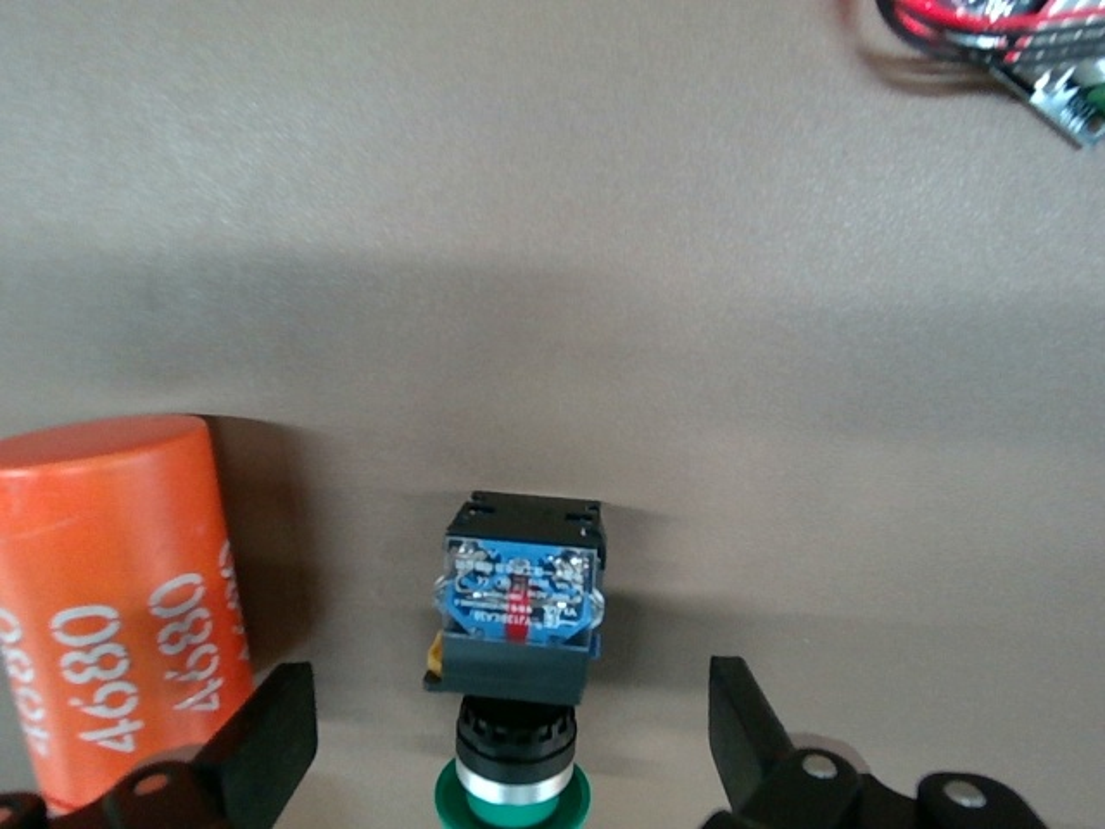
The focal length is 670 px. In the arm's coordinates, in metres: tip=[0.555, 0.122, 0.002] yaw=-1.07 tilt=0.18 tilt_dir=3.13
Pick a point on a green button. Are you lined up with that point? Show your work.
Green button: at (513, 624)
Spot straight below the gripper: (515, 675)
Gap right in the picture ≈ 0.004 m
Gap up in the picture ≈ 0.023 m
Picture right, in the arm's axes = (cos(yaw), sin(yaw)) = (cos(-1.07), sin(-1.07)) = (0.480, -0.877)
Picture up, in the arm's axes = (-sin(yaw), cos(yaw)) = (0.877, 0.480)
Move = gap right × picture right + gap up × picture up = 0.004 × (0.480, -0.877) + 0.023 × (0.877, 0.480) = (0.022, 0.008) m
Goal = tip + move = (0.555, 0.122) + (0.022, 0.008) = (0.577, 0.130) m
Length of the move = √(0.022² + 0.008²) = 0.023 m
Lined up (within 0.02 m)? 0.023 ≥ 0.02, so no
